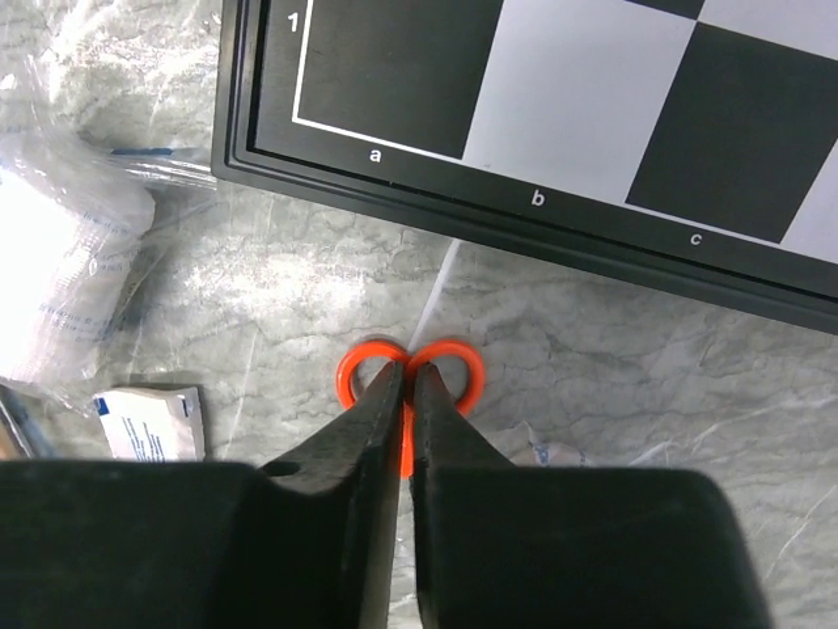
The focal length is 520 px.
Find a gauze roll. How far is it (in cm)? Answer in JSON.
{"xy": [73, 216], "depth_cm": 10.8}
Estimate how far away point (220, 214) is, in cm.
13.5
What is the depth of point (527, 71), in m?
0.100
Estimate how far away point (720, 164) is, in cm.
10.4
